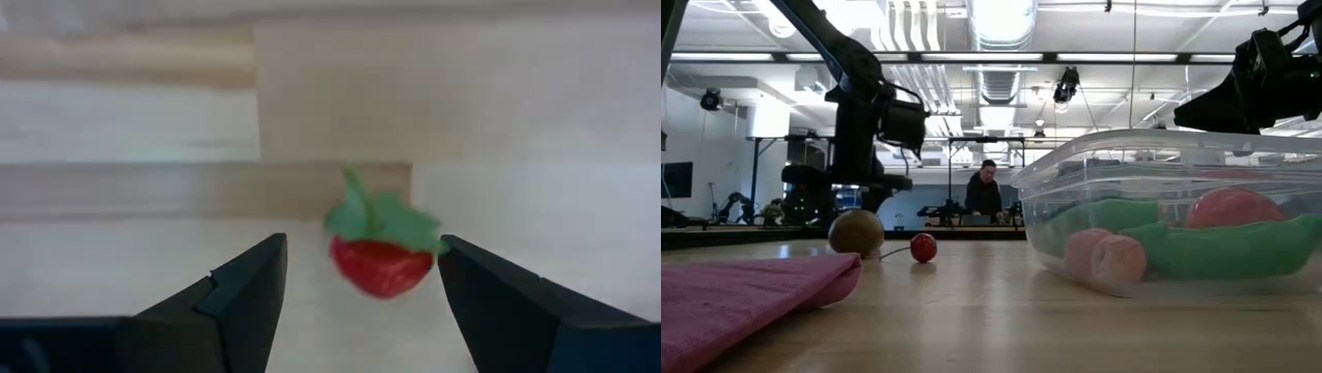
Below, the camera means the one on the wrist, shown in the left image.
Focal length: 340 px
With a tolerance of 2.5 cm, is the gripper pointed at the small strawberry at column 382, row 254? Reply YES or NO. YES
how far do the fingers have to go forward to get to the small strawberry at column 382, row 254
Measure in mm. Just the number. 8
